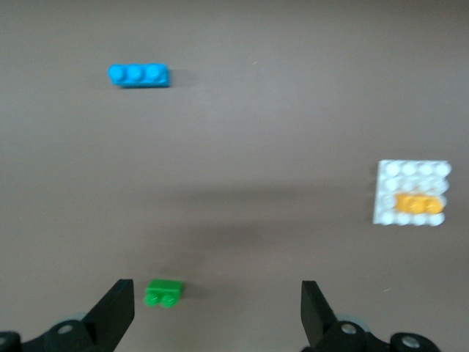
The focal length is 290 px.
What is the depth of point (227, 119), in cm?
54.2
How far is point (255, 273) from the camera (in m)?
0.590
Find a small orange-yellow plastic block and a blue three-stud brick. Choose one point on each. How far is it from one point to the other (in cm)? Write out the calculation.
Small orange-yellow plastic block: pixel (407, 203), depth ≈ 52.9 cm
Blue three-stud brick: pixel (133, 75), depth ≈ 49.0 cm
Difference in the image plane ≈ 55.0 cm
Depth difference = 52.9 − 49.0 = 3.9 cm
Total distance = √(difference in the image plane² + depth difference²) = √(55.0² + 3.9²) = 55.1 cm
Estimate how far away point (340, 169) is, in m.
0.555
